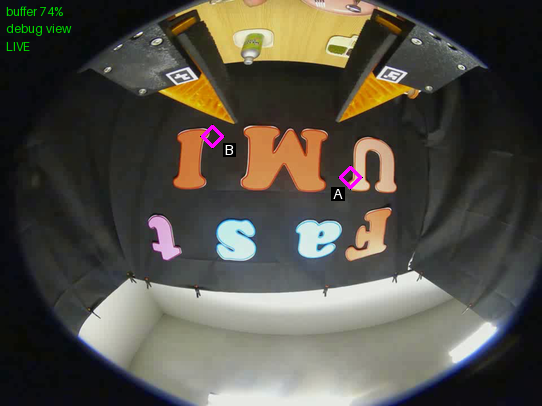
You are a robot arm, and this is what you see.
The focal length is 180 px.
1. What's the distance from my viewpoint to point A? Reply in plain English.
Relative to the camera, point A sits at a depth of 739 mm.
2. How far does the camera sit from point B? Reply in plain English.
The distance between the lens and point B is 673 mm.
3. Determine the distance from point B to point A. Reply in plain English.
Measured point to point, point B and point A are 615 mm apart.
